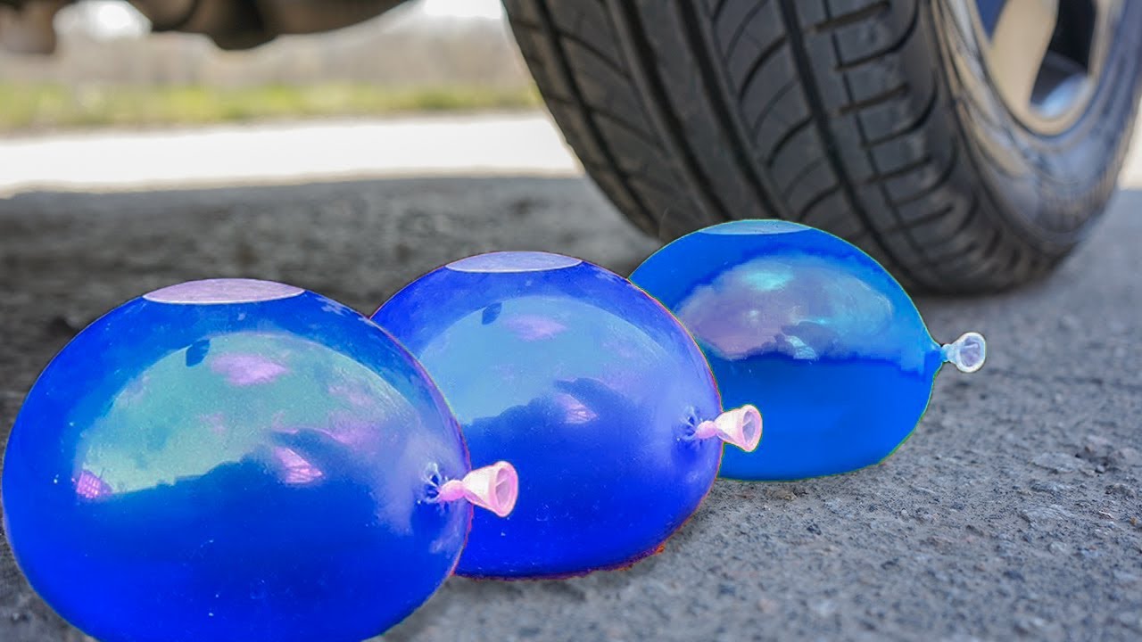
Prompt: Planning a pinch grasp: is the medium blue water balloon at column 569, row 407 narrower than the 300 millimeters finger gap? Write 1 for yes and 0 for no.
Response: 1

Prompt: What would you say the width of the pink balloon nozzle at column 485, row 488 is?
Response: Roughly 13 millimeters

